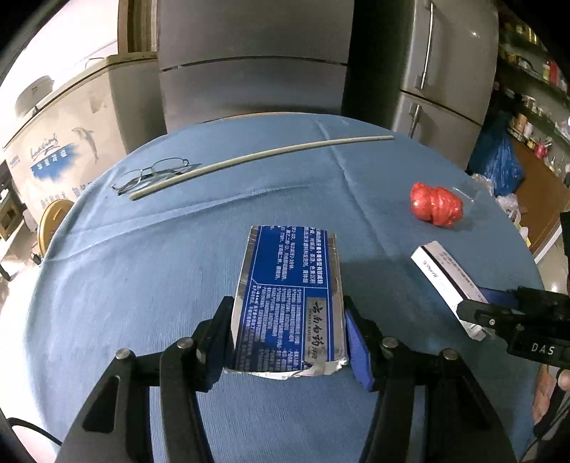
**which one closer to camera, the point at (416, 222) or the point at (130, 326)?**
The point at (130, 326)

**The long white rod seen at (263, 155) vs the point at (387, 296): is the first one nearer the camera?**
No

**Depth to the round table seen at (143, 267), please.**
7.2 inches

